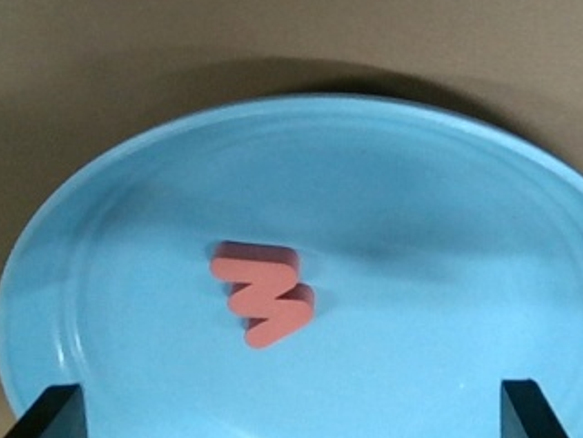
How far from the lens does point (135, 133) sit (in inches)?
7.66

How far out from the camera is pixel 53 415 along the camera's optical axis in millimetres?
141

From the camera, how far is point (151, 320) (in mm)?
226

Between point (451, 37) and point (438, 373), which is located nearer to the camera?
point (451, 37)

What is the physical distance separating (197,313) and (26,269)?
0.170ft

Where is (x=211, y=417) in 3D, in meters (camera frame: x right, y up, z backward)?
(-0.026, -0.066, -0.248)

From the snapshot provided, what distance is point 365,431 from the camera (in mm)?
246

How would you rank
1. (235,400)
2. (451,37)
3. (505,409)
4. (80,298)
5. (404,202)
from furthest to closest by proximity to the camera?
(235,400) → (80,298) → (404,202) → (451,37) → (505,409)

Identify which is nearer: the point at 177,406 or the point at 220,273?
the point at 220,273

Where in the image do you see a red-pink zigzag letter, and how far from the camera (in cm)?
[264, 291], 21.0 cm

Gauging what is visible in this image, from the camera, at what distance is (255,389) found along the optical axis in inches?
9.46

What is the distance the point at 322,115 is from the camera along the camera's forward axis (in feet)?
0.56

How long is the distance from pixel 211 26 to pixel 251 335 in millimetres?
94

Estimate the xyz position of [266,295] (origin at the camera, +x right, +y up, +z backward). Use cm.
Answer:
(-0.7, -2.2, -21.0)

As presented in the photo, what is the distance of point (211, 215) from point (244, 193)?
13mm

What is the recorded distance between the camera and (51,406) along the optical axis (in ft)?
0.47

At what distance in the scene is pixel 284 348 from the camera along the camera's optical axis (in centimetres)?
22.8

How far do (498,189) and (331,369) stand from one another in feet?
0.28

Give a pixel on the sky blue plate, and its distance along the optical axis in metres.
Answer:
[520, 244], 0.195 metres
